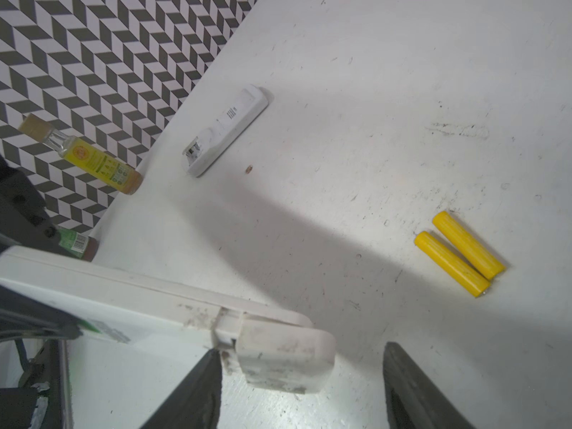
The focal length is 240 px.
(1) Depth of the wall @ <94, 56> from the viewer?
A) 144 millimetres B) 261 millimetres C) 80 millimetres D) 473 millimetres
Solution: D
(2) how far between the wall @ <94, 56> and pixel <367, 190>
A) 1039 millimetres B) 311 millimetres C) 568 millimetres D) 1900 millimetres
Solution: C
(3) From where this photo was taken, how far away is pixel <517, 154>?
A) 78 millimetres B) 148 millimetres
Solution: B
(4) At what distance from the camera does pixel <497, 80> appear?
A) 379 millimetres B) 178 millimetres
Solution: B
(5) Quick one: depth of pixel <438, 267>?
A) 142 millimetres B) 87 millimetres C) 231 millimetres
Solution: A
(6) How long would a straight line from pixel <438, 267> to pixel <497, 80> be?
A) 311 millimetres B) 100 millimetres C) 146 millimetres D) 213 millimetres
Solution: C
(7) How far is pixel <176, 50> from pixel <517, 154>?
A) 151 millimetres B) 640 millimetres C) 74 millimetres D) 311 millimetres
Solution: B
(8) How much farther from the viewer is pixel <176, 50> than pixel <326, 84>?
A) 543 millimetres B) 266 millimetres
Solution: B
